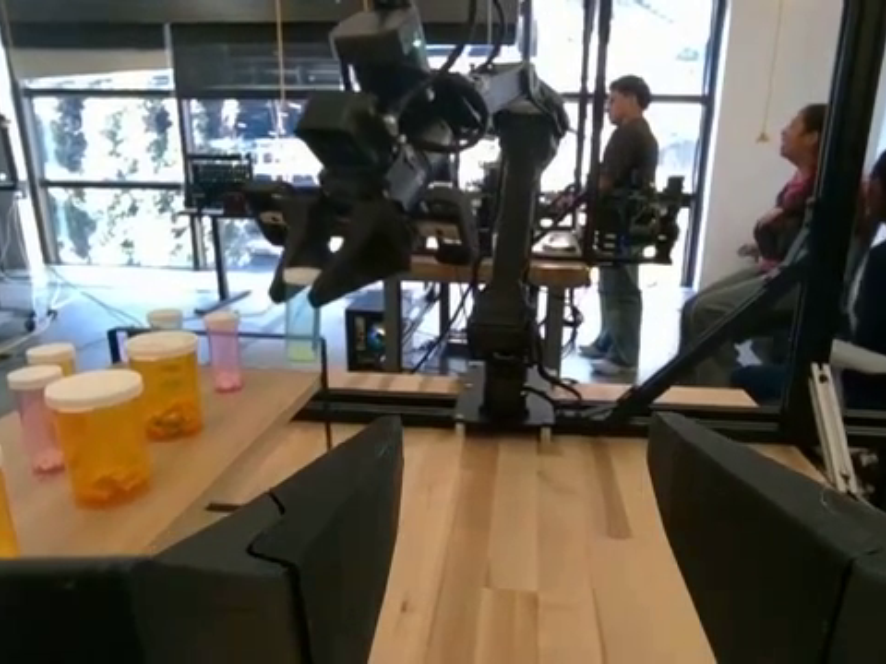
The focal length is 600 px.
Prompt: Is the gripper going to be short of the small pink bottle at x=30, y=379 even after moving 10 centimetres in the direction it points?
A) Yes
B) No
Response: A)

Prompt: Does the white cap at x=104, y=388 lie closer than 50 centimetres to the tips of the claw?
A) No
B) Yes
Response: B)

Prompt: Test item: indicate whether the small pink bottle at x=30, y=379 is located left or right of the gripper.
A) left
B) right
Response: A)

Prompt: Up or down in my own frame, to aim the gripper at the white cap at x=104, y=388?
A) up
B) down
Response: B)

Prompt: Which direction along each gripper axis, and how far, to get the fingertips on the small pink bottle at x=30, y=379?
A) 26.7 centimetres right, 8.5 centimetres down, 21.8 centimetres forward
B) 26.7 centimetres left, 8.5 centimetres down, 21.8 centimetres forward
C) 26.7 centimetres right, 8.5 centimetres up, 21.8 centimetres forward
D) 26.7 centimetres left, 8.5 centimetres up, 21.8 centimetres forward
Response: B)

